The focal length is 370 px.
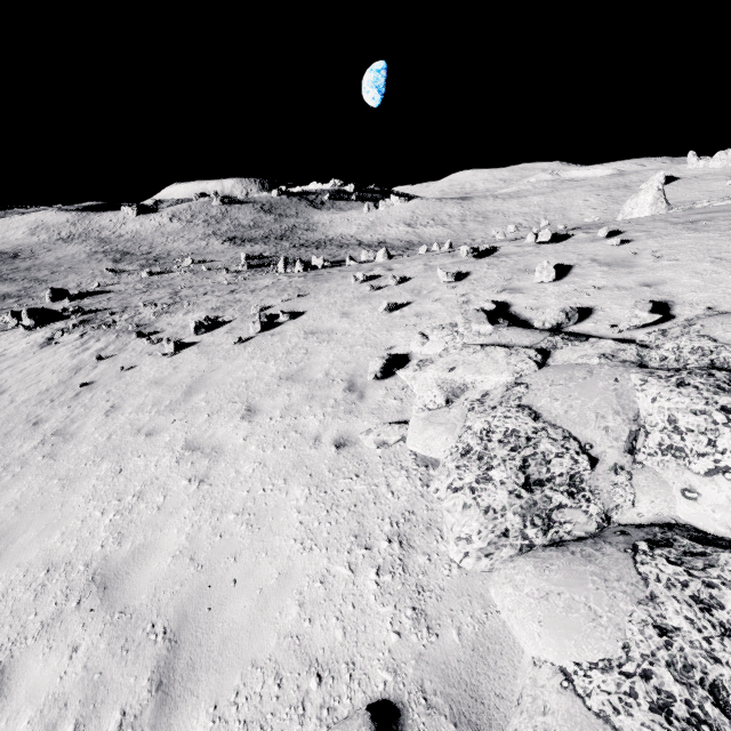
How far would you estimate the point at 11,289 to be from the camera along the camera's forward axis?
135 feet

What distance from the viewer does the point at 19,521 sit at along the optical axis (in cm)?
573

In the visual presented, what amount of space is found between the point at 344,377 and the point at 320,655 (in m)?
4.31

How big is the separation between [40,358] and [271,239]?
62.7 metres

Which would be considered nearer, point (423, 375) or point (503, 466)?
point (503, 466)

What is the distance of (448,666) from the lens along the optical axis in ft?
8.96

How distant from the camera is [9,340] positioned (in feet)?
61.4

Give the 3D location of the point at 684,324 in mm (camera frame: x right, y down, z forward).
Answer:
(4125, -524, 4723)

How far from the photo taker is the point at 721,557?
2535mm

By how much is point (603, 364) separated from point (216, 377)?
7571mm

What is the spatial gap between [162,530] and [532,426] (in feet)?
15.6

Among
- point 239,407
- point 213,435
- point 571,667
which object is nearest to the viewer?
point 571,667

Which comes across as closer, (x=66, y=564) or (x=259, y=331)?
(x=66, y=564)

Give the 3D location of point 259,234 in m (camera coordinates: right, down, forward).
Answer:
(-22.08, -27.33, 76.38)

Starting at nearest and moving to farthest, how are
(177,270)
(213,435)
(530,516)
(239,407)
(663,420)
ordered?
1. (530,516)
2. (663,420)
3. (213,435)
4. (239,407)
5. (177,270)

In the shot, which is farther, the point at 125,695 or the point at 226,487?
the point at 226,487

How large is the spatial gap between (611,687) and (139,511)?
18.3ft

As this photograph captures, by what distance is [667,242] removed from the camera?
25.2 feet

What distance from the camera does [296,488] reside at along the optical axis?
4699 mm

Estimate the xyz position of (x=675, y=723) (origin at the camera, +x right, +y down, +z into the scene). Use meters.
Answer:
(1.68, 1.95, 1.99)

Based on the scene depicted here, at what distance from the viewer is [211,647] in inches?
132

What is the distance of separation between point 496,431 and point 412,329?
13.3ft

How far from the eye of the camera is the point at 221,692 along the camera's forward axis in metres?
3.03
